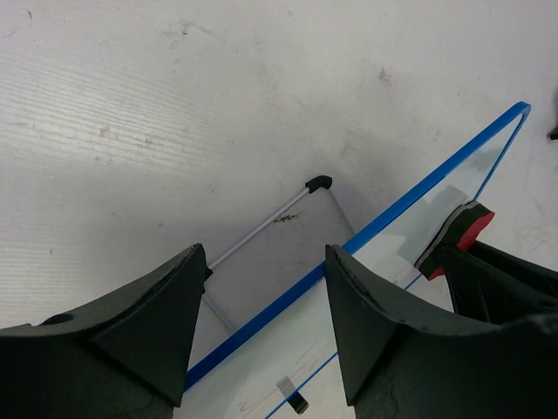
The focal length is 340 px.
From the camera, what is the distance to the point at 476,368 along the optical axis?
1.74 inches

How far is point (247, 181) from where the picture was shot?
0.950 ft

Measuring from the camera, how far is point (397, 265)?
0.778 feet

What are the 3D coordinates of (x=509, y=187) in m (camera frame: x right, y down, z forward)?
(0.305, -0.034, 0.446)

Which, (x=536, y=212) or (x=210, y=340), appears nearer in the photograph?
(x=210, y=340)

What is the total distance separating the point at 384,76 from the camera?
1.103 feet

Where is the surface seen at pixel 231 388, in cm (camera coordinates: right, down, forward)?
(-2.2, 8.5, 16.6)

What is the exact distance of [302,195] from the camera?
12.32 inches

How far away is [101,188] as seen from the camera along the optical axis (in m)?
0.24

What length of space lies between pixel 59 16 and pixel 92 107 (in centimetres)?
5.8

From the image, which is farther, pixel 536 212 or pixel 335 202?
pixel 536 212

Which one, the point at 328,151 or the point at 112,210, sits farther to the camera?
the point at 328,151

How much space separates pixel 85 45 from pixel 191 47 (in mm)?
72

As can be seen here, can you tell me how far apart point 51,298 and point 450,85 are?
1.402 ft

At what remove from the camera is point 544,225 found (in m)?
0.49

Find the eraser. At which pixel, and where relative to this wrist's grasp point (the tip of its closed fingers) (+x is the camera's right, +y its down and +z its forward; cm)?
[460,231], offset (14.4, -0.3, 10.8)

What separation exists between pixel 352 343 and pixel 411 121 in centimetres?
31.4

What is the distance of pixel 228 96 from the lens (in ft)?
0.90
